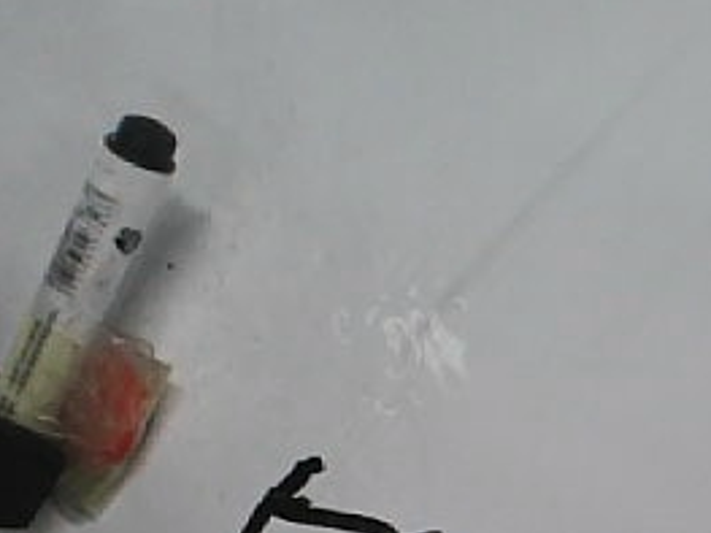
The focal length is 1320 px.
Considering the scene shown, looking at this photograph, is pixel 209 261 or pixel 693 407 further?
pixel 209 261

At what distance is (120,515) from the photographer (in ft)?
1.064

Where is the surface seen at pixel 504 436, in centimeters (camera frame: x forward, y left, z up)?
(27.8, -3.1, -3.6)

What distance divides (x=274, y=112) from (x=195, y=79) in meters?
0.027

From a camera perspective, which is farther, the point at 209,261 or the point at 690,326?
the point at 209,261

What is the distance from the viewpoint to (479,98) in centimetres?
30.0

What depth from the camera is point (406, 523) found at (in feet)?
0.934

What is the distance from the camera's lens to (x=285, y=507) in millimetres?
302

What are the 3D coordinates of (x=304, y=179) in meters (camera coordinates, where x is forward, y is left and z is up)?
(0.321, 0.012, 0.020)

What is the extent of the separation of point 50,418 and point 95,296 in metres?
0.030

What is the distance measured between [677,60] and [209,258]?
12.3 centimetres

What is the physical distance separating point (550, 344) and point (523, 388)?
0.036ft

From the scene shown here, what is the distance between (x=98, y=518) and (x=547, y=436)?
0.117 m

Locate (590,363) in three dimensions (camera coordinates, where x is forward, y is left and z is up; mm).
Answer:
(271, -48, -20)

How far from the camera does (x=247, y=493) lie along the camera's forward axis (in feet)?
1.009

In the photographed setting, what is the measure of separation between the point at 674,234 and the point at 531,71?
0.173ft

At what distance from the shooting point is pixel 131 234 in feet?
1.022

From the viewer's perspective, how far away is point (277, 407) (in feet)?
1.013

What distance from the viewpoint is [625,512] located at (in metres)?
0.259

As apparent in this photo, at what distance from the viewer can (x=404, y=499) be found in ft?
0.939
